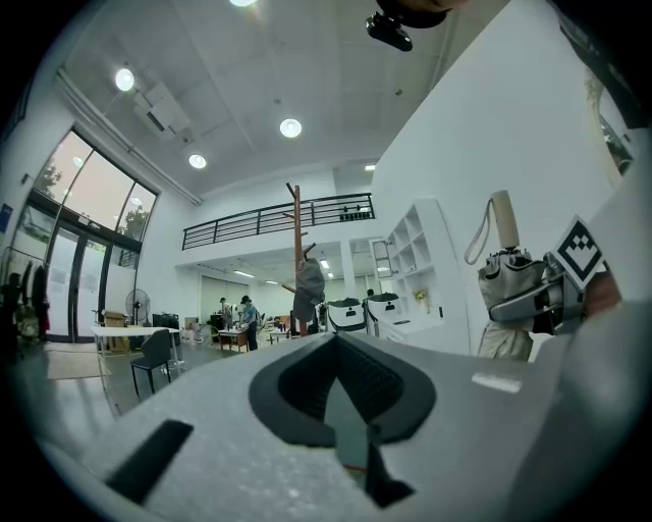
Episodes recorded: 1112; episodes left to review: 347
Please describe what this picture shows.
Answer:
The picture shows a wide fisheye view of a bright, high-ceilinged indoor space with a railed upper level, tall glass doors, a wooden coat rack, tables and chairs, and a grey surface with a dark gripper in the foreground.
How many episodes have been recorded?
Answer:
A total of 1112 episodes have been recorded.
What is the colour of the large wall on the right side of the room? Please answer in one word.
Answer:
White
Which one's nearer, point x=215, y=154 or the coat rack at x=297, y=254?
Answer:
The coat rack at x=297, y=254
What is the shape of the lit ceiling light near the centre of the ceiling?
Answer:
The ceiling light is round.
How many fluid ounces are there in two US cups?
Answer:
There are 16 US fluid ounces in two US cups.
